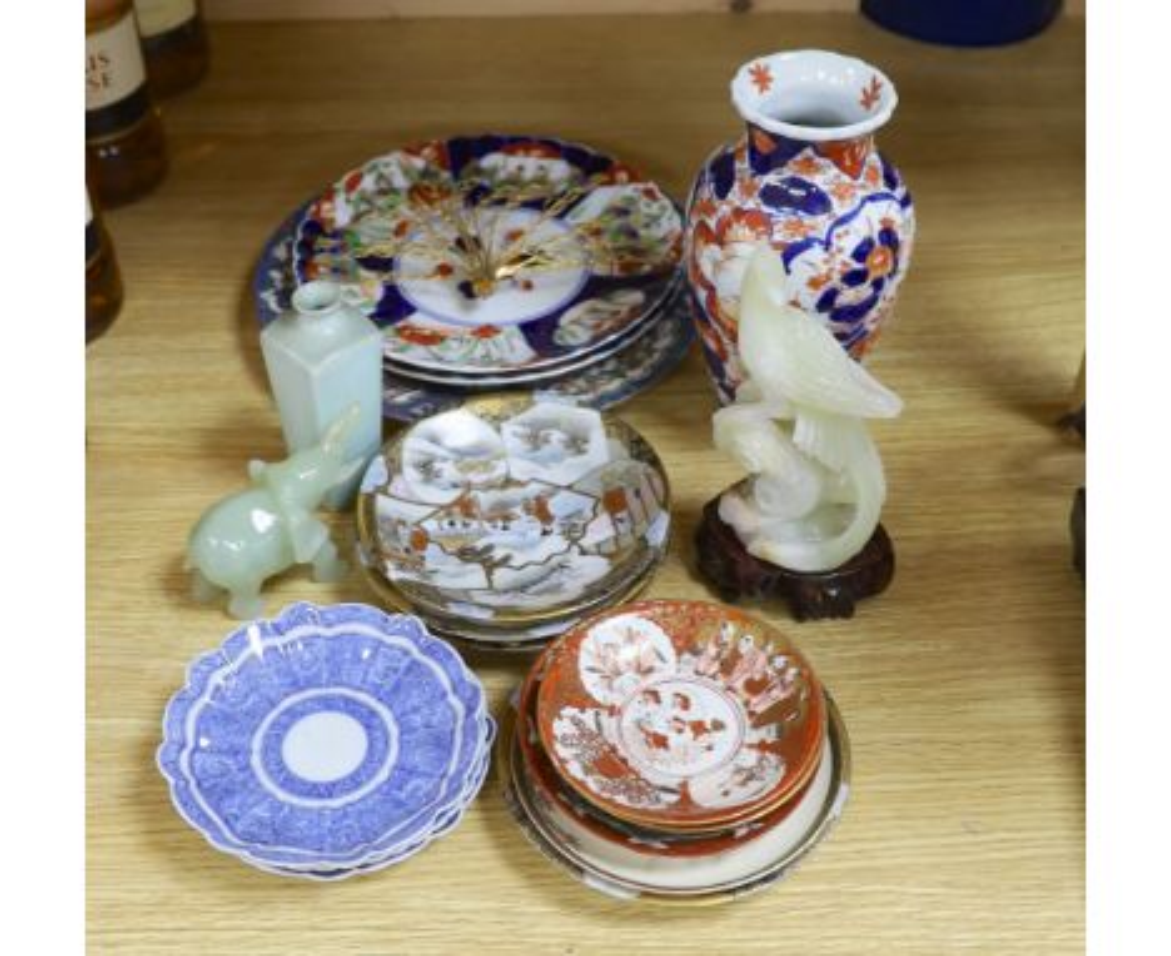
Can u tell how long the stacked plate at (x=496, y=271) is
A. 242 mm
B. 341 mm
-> A
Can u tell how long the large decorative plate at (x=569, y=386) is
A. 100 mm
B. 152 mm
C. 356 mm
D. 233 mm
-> D
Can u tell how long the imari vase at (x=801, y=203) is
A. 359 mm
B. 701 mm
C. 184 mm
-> C
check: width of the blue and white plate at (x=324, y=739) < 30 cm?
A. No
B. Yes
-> B
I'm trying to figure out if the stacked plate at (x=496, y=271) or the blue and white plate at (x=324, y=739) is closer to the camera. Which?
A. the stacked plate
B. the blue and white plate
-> B
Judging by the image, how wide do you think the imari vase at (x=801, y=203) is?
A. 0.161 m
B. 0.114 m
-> B
